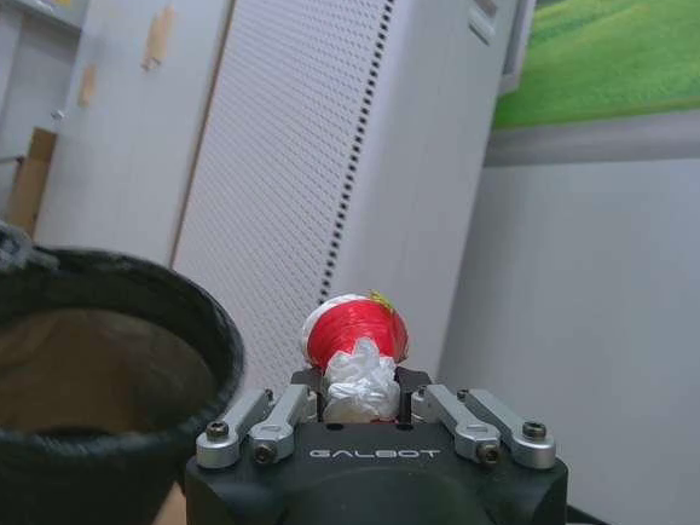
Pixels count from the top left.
The camera depth at the point at (34, 151) is 211.1 centimetres.
The camera depth at the point at (185, 157) is 106.0 centimetres.
The camera depth at the point at (17, 211) is 209.3 centimetres.
The camera depth at the point at (637, 188) is 84.1 centimetres.
The camera depth at the point at (232, 166) is 90.0 centimetres.
